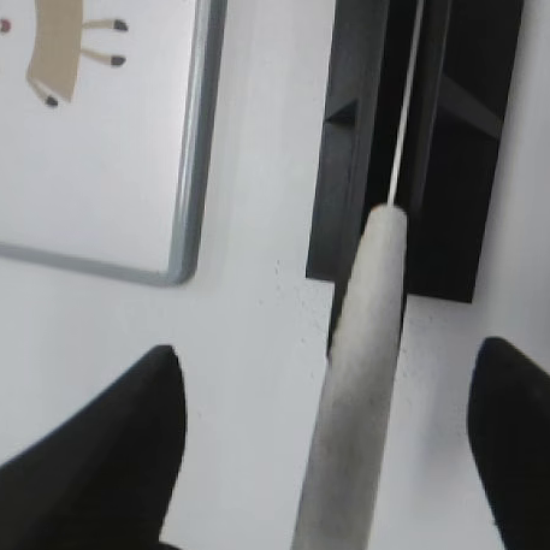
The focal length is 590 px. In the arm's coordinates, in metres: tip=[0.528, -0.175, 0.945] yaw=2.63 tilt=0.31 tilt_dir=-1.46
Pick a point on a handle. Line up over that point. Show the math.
Handle: at (362, 385)
Going straight down, the gripper lands at: (338, 370)
Offset right in the picture ≈ 0.006 m
Offset up in the picture ≈ -0.004 m
Picture right, in the arm's axes = (cos(yaw), sin(yaw)) = (cos(2.63), sin(2.63)) = (-0.872, 0.490)
Picture up, in the arm's axes = (-sin(yaw), cos(yaw)) = (-0.490, -0.872)
Move = offset right × picture right + offset up × picture up = 0.006 × (-0.872, 0.490) + (-0.004) × (-0.490, -0.872) = (-0.003, 0.006) m
New position = tip + move = (0.528, -0.175) + (-0.003, 0.006) = (0.525, -0.169) m
Distance to move = √((-0.003)² + 0.006²) = 0.007 m
Lined up to begin with (within 0.02 m)? 0.007 < 0.02, so yes
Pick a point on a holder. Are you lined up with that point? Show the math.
Holder: at (459, 145)
Going straight down, the gripper lands at: (338, 370)
Offset right in the picture ≈ 0.031 m
Offset up in the picture ≈ 0.053 m
Picture right, in the arm's axes = (cos(yaw), sin(yaw)) = (cos(2.63), sin(2.63)) = (-0.872, 0.490)
Picture up, in the arm's axes = (-sin(yaw), cos(yaw)) = (-0.490, -0.872)
Move = offset right × picture right + offset up × picture up = 0.031 × (-0.872, 0.490) + 0.053 × (-0.490, -0.872) = (-0.053, -0.031) m
New position = tip + move = (0.528, -0.175) + (-0.053, -0.031) = (0.475, -0.206) m
Distance to move = √((-0.053)² + (-0.031)²) = 0.061 m
Lined up (within 0.02 m)? 0.061 ≥ 0.02, so no
